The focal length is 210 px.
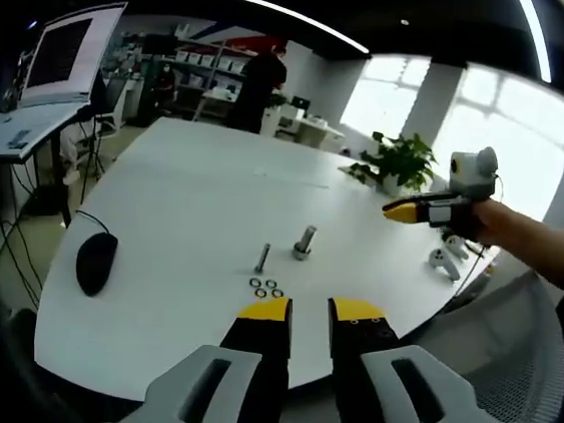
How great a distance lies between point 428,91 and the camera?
223.3 cm

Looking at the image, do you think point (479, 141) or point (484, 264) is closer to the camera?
point (484, 264)

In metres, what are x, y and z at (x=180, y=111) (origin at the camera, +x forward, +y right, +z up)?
(4.327, -2.532, 2.362)

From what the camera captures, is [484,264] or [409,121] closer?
[484,264]

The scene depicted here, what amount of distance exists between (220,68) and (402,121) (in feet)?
15.09

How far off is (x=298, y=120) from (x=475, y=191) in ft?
11.11

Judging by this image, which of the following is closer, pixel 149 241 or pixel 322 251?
pixel 149 241

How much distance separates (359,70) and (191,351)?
17.084 ft

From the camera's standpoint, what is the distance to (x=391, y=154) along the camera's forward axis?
0.96 m

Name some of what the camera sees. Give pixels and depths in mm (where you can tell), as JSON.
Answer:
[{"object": "white bench", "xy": [203, 190], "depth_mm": 497}, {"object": "black computer mouse", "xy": [96, 262]}, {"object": "small metal ring washers", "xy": [270, 284]}, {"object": "loose slim grey bolt", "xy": [262, 258], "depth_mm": 327}]

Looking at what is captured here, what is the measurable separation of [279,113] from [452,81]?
2764 mm

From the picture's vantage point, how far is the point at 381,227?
0.64m

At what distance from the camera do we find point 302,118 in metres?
3.37

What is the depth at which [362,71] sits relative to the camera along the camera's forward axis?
3677mm

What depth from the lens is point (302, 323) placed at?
278 mm

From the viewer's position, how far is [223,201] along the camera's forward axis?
48.8 cm

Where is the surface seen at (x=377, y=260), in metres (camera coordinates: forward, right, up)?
(0.471, 0.229, -0.121)

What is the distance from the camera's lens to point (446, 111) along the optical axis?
6.511ft
